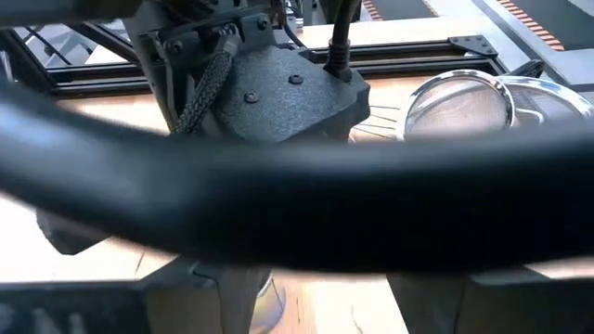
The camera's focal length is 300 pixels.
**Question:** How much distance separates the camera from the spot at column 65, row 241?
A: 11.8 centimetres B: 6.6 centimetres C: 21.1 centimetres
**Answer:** A: 11.8 centimetres

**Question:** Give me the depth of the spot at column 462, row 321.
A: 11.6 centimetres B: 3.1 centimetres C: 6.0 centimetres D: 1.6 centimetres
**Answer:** C: 6.0 centimetres

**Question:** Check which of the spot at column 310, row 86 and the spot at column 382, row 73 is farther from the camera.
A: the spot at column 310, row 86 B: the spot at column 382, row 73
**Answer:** B: the spot at column 382, row 73

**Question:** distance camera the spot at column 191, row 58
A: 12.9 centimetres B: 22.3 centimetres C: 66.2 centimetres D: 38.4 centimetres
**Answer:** A: 12.9 centimetres

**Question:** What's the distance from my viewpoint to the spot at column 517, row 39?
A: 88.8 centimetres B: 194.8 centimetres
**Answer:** B: 194.8 centimetres

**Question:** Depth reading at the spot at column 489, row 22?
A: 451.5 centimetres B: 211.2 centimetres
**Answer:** B: 211.2 centimetres

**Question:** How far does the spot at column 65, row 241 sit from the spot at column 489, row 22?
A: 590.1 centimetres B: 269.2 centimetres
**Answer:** B: 269.2 centimetres

